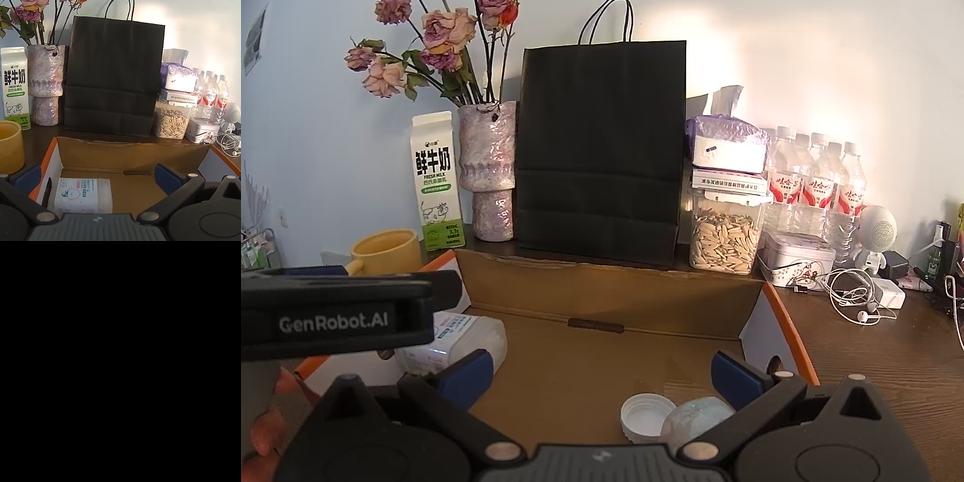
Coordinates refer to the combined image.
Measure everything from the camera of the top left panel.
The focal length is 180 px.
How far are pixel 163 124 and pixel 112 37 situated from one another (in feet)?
0.932

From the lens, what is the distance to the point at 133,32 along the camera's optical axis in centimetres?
43.3

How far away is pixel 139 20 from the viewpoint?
0.513 m

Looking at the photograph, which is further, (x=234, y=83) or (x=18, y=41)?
(x=234, y=83)

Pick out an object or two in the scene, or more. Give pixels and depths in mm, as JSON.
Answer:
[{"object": "black paper bag", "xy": [111, 73], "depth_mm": 464}, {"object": "tin", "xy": [202, 130], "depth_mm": 512}, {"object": "printed label", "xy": [83, 194], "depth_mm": 214}, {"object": "milk carton", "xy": [14, 87], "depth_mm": 393}]

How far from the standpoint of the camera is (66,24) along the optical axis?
47.9cm

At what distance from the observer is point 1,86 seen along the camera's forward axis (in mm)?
378

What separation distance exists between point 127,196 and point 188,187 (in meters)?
0.220

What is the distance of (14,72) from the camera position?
380 mm

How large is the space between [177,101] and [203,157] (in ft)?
0.559

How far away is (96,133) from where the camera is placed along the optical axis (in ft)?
1.655

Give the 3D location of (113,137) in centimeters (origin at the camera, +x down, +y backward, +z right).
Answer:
(4.8, -49.6, -1.9)

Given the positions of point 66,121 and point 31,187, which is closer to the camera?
point 31,187

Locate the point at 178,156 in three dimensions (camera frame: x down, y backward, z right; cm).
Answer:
(7.3, -34.9, 12.0)

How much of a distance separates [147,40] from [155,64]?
0.066m

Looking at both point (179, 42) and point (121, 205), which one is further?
point (179, 42)

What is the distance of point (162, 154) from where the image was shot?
1.119 feet

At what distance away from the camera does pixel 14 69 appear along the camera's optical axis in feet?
1.239
